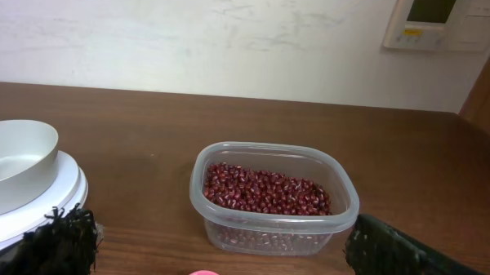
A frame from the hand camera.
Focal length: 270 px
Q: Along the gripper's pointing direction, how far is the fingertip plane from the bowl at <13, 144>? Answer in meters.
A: Around 0.200 m
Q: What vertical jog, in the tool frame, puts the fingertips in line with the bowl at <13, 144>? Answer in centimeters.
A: Down by 7.6 cm
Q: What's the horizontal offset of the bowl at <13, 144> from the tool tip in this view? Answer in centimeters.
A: Left by 25.3 cm
